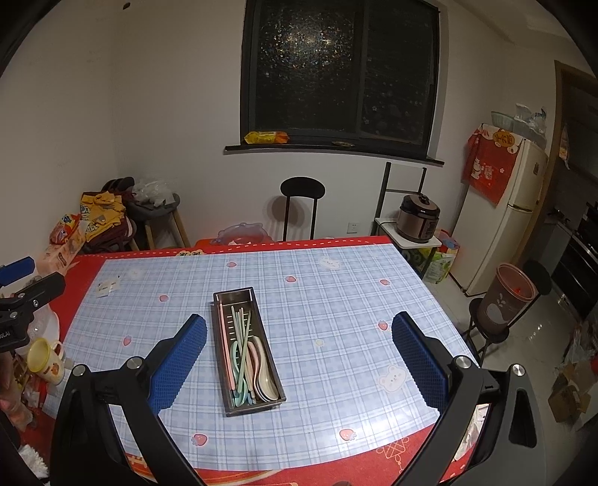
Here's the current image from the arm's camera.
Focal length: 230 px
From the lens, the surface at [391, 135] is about 143.6 centimeters away.
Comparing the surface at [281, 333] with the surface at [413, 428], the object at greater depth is the surface at [281, 333].
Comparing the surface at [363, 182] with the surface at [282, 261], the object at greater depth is the surface at [363, 182].
